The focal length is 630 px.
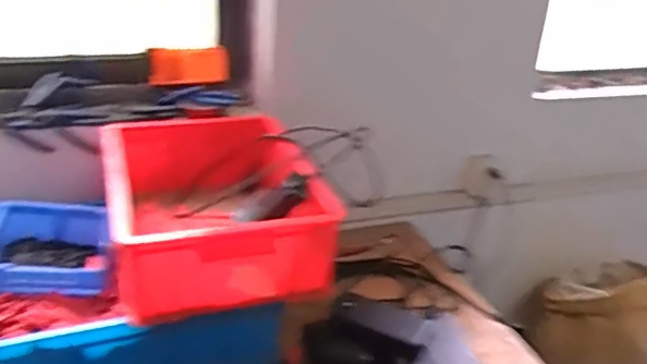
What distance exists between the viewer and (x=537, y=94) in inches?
55.36

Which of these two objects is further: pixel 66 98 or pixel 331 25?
pixel 331 25

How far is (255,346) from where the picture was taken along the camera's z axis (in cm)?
91.9

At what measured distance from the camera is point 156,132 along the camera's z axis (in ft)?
3.604

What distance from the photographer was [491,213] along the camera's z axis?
1443 millimetres

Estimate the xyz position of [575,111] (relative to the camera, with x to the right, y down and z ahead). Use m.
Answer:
(0.581, -0.162, 1.447)

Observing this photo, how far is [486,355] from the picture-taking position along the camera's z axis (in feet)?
3.383

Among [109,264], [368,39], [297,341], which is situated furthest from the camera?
[368,39]

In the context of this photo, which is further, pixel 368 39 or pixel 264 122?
pixel 368 39

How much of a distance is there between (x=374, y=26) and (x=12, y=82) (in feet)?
2.269

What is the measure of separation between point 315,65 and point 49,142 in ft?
1.698

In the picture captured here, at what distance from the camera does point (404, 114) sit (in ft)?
4.565

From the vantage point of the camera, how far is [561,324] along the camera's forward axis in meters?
1.488

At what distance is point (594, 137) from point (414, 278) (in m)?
0.635

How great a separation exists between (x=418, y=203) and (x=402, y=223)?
0.196 feet

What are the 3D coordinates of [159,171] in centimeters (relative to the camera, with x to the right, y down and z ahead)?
(-28.7, -1.8, 110.1)

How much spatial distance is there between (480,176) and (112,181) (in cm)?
88.6

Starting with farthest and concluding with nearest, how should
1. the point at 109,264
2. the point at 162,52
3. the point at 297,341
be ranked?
the point at 162,52 > the point at 297,341 > the point at 109,264

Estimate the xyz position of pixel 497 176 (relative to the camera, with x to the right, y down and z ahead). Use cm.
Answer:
(38.7, -1.3, 140.2)

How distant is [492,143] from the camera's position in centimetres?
142.5

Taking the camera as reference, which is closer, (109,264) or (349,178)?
(109,264)

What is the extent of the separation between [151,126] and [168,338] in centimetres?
39.5

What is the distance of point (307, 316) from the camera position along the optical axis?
1074 mm
